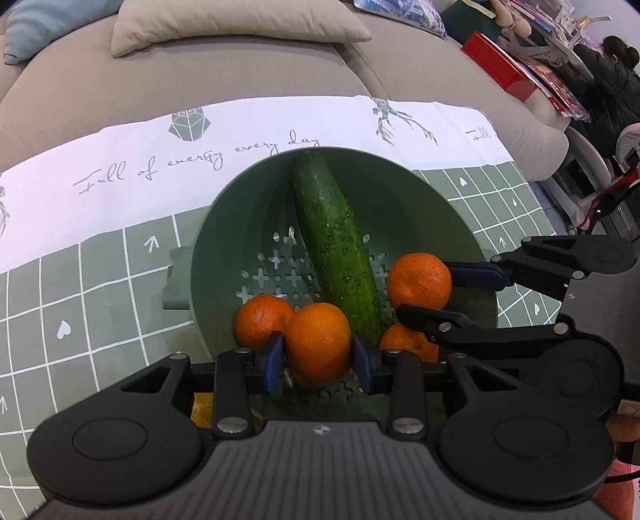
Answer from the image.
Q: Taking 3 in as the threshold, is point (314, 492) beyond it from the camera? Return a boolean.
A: False
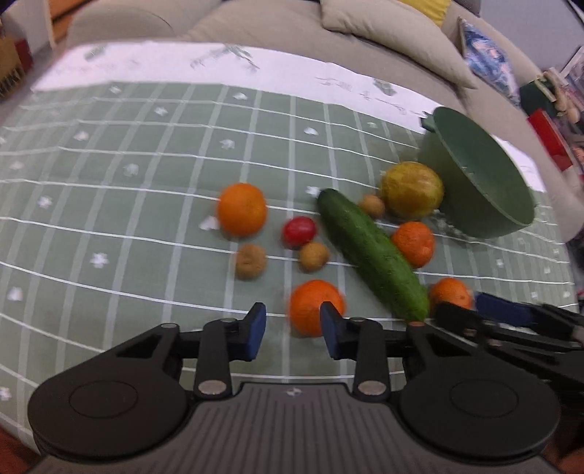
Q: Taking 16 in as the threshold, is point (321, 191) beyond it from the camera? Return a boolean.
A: False
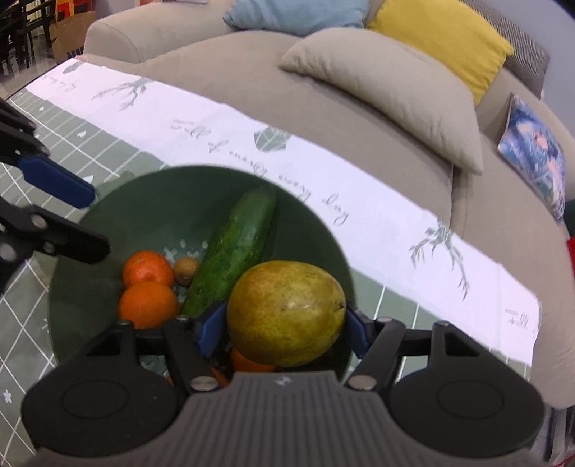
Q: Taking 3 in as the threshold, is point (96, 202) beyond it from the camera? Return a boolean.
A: True
